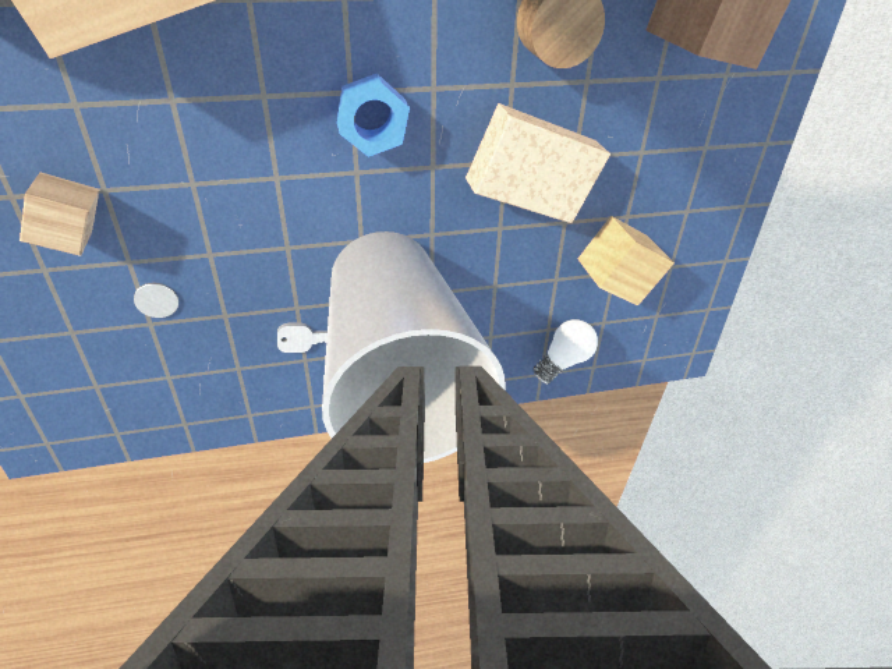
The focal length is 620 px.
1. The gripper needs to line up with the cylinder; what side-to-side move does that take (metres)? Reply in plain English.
Compared with the fingertips, the cylinder sits off to the side by 0.059 m right.
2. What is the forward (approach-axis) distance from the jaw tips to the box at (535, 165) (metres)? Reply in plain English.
In the pointing direction, the distance still to close between the jaws and the box at (535, 165) is 0.229 m.
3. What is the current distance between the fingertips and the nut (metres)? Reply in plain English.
The nut lies roughly 0.224 m from the fingertips.
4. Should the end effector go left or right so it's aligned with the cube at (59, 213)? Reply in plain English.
In the photo, the cube at (59, 213) is found to the left of the gripper.
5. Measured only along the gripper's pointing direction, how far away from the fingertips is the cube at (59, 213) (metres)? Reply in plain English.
The axial distance from the jaws to the cube at (59, 213) is 0.176 m.
